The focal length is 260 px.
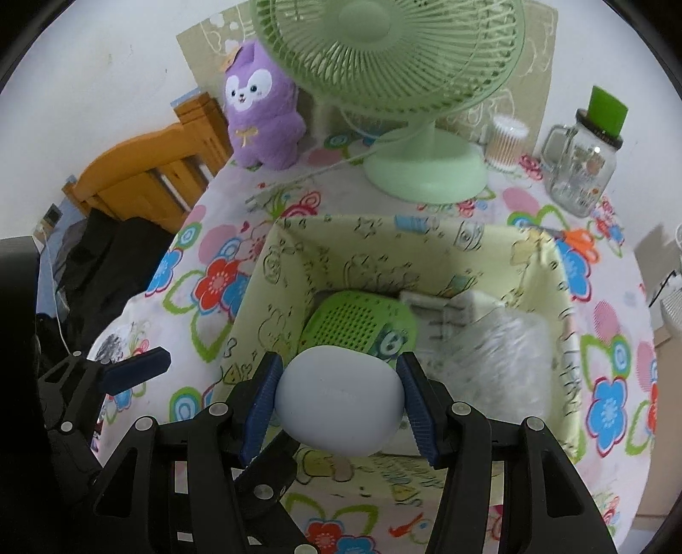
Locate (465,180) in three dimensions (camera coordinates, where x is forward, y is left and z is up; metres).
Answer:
(0.281, -0.158, 0.140)

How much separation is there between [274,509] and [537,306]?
0.19 metres

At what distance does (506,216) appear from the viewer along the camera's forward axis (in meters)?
0.26

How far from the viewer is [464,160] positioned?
0.29m

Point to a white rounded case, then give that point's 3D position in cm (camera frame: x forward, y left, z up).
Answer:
(339, 401), at (10.0, 0.0, -4.4)

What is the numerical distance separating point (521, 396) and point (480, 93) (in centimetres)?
21.5

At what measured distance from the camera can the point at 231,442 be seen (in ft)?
0.22

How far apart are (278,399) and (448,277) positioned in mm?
143

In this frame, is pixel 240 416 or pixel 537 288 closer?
pixel 240 416

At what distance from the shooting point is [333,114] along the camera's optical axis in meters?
0.37

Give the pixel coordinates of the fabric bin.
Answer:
(567, 324)

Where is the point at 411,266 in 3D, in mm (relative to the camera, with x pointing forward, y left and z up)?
(180, -51, 18)

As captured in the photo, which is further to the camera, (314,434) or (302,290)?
(302,290)

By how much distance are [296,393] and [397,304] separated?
104 millimetres

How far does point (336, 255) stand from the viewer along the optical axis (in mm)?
184

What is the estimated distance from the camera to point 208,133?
0.38 metres

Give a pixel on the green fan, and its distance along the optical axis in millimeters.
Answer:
(426,171), 289 millimeters

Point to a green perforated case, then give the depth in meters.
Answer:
(354,318), 0.193 meters

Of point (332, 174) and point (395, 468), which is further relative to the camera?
point (332, 174)

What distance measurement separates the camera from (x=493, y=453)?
0.203 feet

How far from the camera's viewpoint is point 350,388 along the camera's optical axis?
0.337 ft
